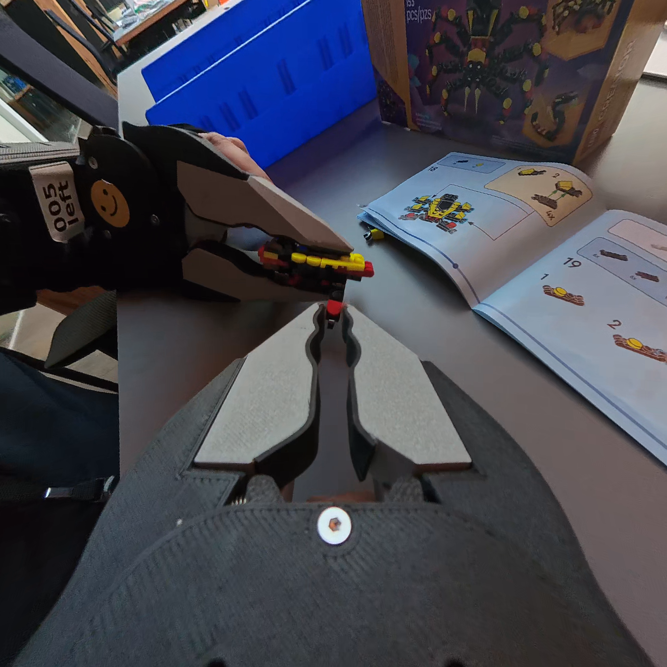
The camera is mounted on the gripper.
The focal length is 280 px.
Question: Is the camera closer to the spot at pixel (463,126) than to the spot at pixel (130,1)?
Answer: Yes.

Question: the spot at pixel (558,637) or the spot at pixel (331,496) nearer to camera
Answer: The spot at pixel (558,637).

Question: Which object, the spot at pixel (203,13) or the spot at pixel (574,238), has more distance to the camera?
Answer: The spot at pixel (203,13).

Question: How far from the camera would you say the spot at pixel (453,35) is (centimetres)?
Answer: Roughly 19.3 cm.

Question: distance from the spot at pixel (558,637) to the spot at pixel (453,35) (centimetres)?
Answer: Roughly 29.6 cm.

